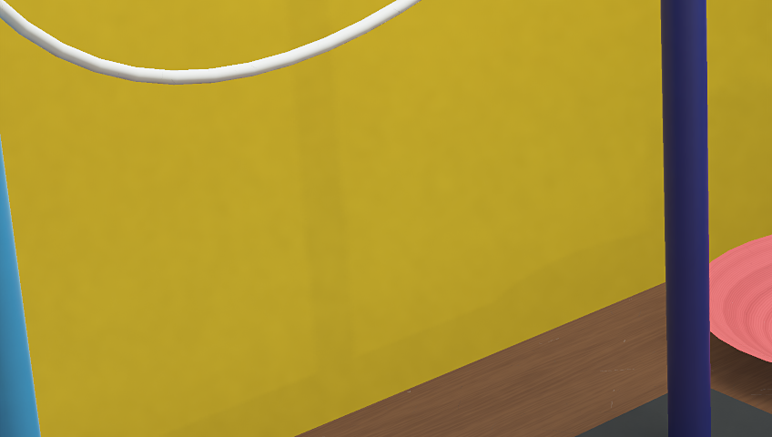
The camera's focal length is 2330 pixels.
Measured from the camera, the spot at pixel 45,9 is 1.22 metres away.
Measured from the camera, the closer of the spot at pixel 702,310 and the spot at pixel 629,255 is the spot at pixel 702,310.
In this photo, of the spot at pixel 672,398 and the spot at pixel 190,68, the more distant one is the spot at pixel 190,68.
